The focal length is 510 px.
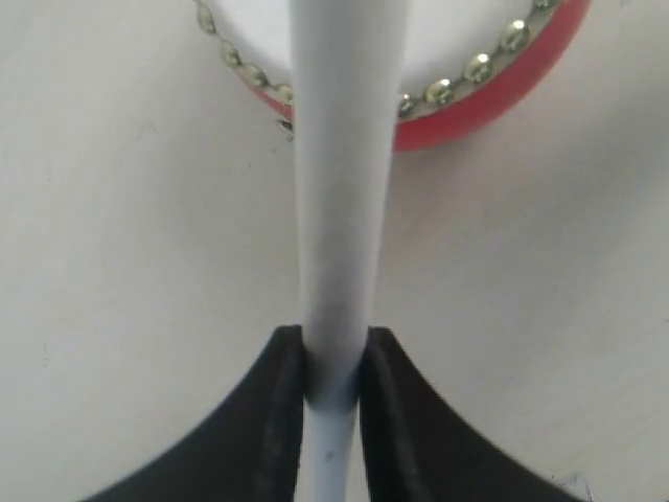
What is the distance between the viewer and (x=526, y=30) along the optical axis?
0.139 metres

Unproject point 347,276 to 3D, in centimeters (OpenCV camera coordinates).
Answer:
(0.3, 0.9, 10.0)

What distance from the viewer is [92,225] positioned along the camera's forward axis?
31.5 cm

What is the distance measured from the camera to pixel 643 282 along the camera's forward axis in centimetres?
23.1

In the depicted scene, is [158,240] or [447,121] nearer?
[447,121]

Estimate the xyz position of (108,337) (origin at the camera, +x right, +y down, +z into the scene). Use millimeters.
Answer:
(-140, 68, 325)

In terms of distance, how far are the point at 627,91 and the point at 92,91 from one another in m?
0.278

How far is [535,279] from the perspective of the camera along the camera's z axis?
24.4 cm

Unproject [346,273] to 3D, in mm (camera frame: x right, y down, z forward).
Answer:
(3, 9, 99)

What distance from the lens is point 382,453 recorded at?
85mm

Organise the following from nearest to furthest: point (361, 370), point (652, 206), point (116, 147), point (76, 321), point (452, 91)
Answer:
point (361, 370), point (452, 91), point (652, 206), point (116, 147), point (76, 321)

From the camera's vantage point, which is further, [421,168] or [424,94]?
[421,168]

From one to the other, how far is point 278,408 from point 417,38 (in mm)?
105

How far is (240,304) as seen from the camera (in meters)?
0.294

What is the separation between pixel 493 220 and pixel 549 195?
2.7cm

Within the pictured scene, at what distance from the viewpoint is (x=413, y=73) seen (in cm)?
14.5

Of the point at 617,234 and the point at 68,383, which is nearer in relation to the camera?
the point at 617,234

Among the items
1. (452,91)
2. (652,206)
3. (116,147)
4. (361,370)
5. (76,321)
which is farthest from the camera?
(76,321)

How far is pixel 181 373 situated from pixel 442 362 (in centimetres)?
15.7

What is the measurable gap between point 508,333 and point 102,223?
23.9cm

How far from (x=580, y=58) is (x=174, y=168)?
21.3 centimetres

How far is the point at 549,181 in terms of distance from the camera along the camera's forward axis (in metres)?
0.236

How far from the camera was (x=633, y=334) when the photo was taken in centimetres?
23.5
